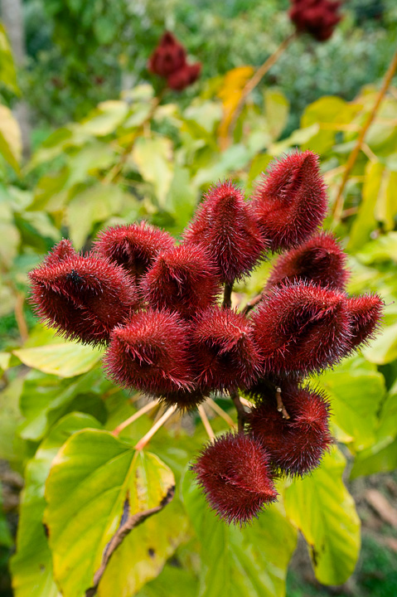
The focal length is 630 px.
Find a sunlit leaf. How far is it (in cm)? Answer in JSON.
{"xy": [326, 519], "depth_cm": 32.3}
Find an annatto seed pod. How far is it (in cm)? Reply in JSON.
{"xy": [82, 295], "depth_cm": 23.9}
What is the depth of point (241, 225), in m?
0.249
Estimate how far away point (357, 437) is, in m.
0.334
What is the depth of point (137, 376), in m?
0.231
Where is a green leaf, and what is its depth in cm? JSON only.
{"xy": [99, 506], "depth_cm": 29.1}
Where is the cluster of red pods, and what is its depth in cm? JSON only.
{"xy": [215, 337], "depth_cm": 23.0}
